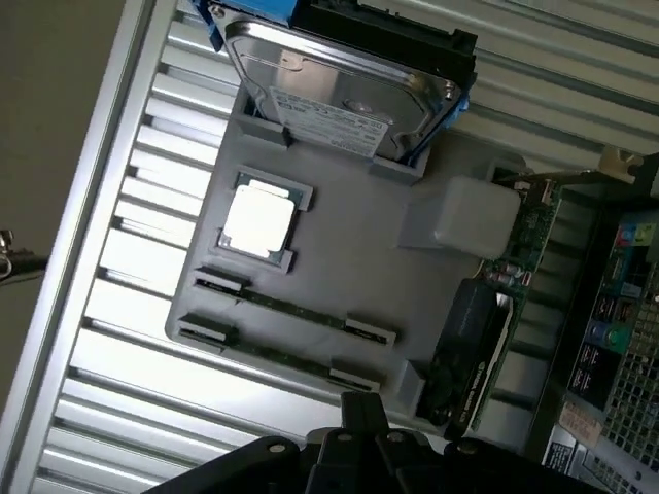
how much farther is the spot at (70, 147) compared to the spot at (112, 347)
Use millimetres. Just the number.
857
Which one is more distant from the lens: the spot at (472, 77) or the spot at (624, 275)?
spot at (624, 275)
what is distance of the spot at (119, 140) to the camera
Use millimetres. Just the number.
302
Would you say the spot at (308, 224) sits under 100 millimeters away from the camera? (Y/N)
N
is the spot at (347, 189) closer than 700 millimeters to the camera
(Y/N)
Y
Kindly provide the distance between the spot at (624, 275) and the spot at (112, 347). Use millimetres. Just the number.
366
